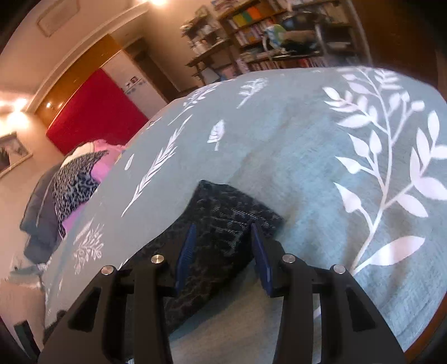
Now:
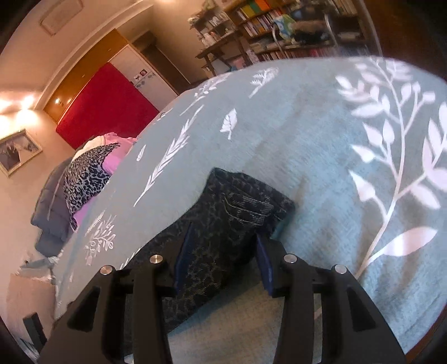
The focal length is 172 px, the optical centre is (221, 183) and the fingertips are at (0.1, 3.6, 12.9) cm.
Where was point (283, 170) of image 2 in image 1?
[270, 183]
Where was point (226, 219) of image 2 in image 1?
[215, 232]
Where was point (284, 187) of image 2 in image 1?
[270, 201]
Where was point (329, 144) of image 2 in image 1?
[315, 156]
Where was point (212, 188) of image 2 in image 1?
[197, 200]
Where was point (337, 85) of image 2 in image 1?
[325, 96]
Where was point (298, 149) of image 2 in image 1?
[285, 161]
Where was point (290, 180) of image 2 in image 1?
[276, 194]
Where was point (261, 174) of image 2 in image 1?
[248, 187]
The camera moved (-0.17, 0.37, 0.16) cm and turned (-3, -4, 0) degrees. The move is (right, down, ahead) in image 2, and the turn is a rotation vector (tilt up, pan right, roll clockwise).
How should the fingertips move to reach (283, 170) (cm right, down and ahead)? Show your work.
Match in image 1: (270, 183)
Lens distortion: small
Corrected for the turn = (270, 183) rotated by (3, 4, 0) degrees = (283, 174)
Disparity in y = 174 - 170 = 4 px, too small to triangulate
Depth by eye ≈ 15.7 cm
Right of the camera ≈ 6.0 cm
Down from the camera ≈ -1.3 cm
Offset = (right, down, depth) - fingertips = (6.0, -1.3, 15.7) - (0.1, 3.6, 12.9) = (5.9, -4.9, 2.8) cm
Between the fingers? no
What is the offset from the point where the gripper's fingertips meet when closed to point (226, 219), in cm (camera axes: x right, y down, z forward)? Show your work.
Match in image 1: (215, 232)
Lens distortion: small
Corrected for the turn = (215, 232) rotated by (3, 4, 0) degrees = (227, 222)
Disparity in y = 222 - 219 = 3 px, too small to triangulate
Depth by eye ≈ 14.0 cm
Right of the camera = (x - centre x) * depth / focal length = (226 - 221) * 14.0 / 172 = 0.4 cm
Down from the camera = (y - centre y) * depth / focal length = (219 - 183) * 14.0 / 172 = 2.9 cm
Offset = (right, down, depth) - fingertips = (0.4, 2.9, 14.0) - (0.1, 3.6, 12.9) = (0.3, -0.7, 1.1) cm
Between the fingers? maybe
